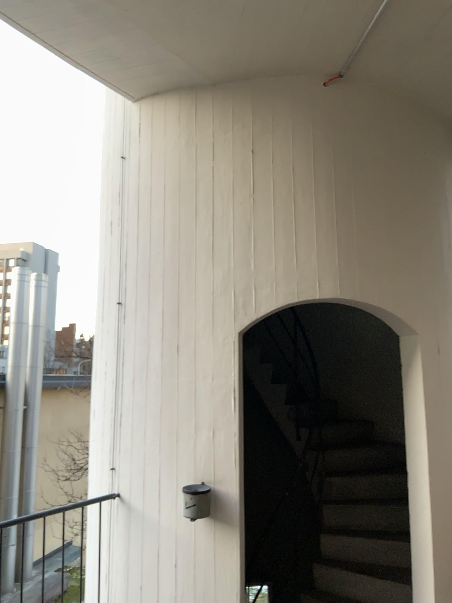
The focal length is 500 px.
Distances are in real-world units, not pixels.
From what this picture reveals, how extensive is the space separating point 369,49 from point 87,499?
3.04m

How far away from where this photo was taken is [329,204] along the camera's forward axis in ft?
9.73

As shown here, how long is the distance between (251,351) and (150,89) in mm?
2410

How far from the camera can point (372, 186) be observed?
3062mm

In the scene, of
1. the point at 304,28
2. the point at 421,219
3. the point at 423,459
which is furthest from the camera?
the point at 421,219

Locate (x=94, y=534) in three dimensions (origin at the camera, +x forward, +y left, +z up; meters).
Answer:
(3.18, 0.83, -1.51)

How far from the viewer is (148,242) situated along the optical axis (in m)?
3.24

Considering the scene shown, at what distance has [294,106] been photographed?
3051mm

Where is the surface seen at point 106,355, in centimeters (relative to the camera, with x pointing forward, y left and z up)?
(344, 81, -41)

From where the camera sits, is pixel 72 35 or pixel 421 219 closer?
pixel 72 35

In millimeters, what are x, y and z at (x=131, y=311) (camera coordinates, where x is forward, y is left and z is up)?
(3273, 605, -103)

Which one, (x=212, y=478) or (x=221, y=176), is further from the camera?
(x=221, y=176)

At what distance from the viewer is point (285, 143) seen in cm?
302

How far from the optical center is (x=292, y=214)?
2.94 m

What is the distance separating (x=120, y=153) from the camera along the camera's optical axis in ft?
11.8

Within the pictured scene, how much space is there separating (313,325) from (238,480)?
7.71 ft

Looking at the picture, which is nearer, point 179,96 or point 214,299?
point 214,299

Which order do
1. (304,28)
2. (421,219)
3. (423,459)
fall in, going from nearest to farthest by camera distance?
(304,28) < (423,459) < (421,219)

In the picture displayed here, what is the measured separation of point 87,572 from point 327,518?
189 cm

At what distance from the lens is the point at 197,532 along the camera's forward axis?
9.05 ft

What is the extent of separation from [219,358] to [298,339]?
184 centimetres

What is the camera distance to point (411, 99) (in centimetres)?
330

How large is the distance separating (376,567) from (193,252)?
266 centimetres
